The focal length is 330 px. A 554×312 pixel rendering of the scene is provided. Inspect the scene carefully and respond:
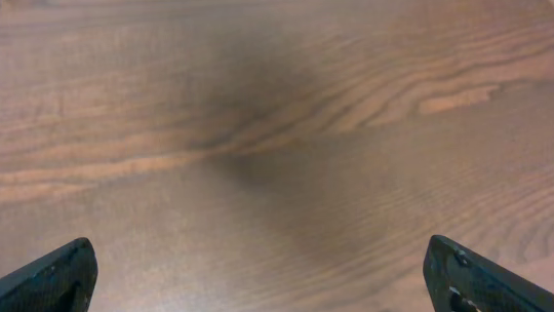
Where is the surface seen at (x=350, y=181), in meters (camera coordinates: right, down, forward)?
(0.077, 0.026, 0.359)

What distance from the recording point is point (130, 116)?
1.126 feet

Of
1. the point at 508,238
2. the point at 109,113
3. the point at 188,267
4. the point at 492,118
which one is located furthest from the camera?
the point at 492,118

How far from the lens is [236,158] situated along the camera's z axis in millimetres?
347

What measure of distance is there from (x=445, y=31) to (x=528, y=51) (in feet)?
0.377

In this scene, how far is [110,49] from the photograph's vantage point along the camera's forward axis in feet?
1.195

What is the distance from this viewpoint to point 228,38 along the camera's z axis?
393mm

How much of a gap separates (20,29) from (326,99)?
36.3 cm

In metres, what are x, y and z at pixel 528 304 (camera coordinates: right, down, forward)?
(0.047, 0.028, 0.067)

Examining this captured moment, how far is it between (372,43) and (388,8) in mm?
66

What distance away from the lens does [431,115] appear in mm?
402

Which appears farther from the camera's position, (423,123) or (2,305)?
(423,123)

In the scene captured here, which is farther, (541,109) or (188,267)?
(541,109)

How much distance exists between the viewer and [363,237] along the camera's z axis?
0.342m

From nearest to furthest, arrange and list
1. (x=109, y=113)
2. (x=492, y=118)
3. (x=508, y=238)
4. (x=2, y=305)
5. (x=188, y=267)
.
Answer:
1. (x=2, y=305)
2. (x=188, y=267)
3. (x=109, y=113)
4. (x=508, y=238)
5. (x=492, y=118)

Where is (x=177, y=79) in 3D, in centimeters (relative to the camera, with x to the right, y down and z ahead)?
(-11.2, -8.6, 36.6)

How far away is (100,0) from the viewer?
383 millimetres

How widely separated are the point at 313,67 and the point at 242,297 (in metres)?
0.263

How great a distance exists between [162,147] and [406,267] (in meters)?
0.273

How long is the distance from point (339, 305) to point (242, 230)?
11.3 centimetres

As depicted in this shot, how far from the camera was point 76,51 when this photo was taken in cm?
35.7

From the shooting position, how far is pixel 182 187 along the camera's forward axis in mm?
329

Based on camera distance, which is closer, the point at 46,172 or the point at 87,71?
the point at 46,172
